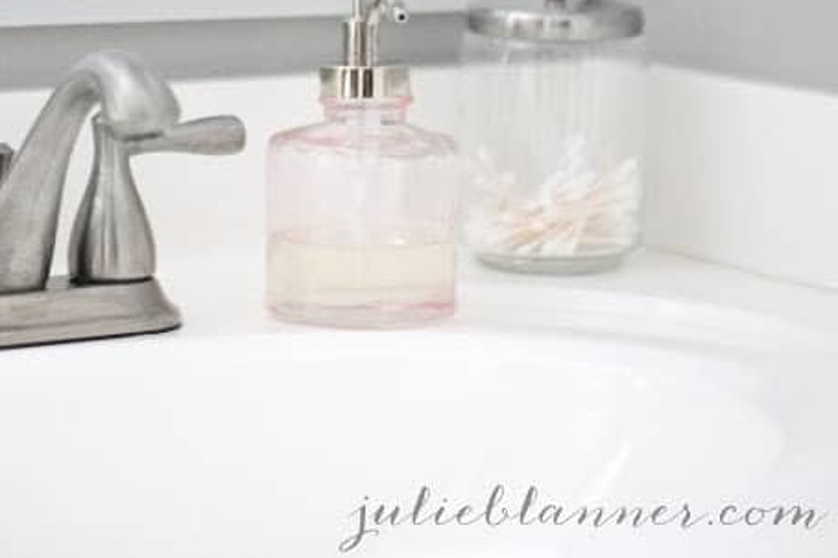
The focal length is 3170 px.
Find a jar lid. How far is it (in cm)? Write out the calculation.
Position in the image: (554, 15)
Edge pixels: (467, 15), (643, 17)
Size in pixels = √((643 - 467)² + (17 - 15)²) = 176 px
Physical size ≈ 8.4 cm
Distance from the camera = focal length × physical size / size in pixels = 3170 × 8.4 / 176 = 151.3 cm
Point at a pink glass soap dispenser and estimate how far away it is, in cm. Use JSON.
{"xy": [360, 191], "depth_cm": 146.1}
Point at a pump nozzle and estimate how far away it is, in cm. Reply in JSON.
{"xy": [366, 32], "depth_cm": 143.8}
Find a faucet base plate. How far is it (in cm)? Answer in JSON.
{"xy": [2, 318], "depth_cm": 138.6}
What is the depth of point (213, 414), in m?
1.376
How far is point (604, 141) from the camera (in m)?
1.549
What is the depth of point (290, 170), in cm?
146.1
